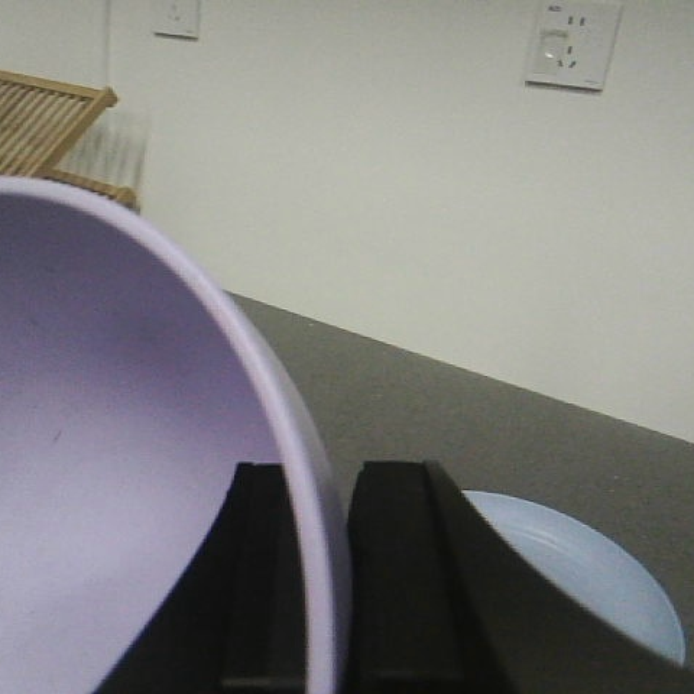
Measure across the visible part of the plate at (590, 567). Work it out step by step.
Actual span ≈ 17.4 cm
Opposite edges: (491, 493), (683, 637)
Span in pixels = √((683 − 491)² + (637 − 493)²) = 240 px
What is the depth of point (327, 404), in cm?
80.6
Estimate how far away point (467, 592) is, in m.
0.08
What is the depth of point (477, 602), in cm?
7.5
